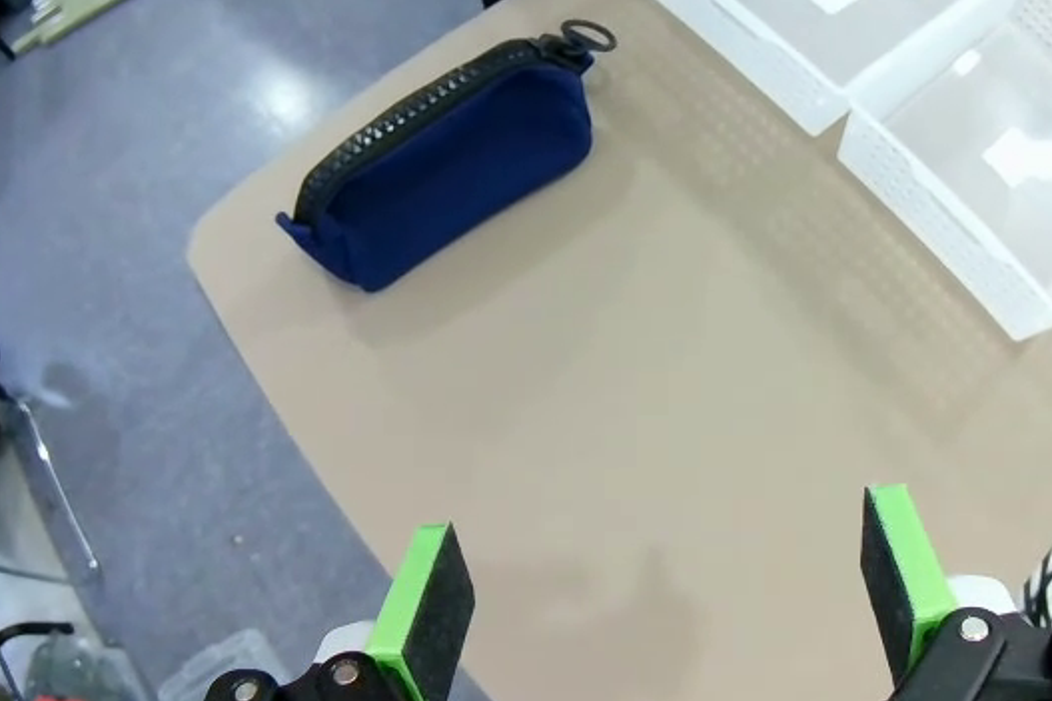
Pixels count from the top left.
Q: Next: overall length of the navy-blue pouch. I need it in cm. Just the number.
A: 21.2
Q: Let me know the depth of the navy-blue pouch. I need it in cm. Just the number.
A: 45.4
